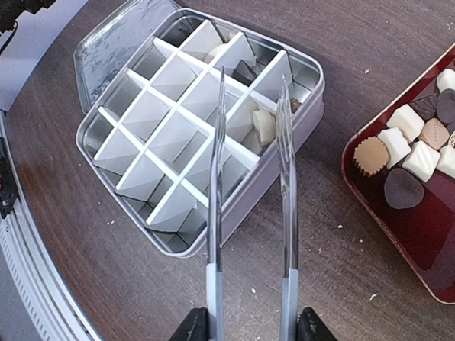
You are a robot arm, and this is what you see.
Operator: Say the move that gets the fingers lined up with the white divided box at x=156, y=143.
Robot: left by 0.079 m, up by 0.032 m
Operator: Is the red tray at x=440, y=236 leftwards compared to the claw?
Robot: no
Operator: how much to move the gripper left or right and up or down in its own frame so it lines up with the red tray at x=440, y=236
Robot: right by 0.162 m, down by 0.027 m
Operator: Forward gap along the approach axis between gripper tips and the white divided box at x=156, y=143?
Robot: 0.141 m
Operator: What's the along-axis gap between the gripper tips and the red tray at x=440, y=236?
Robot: 0.079 m
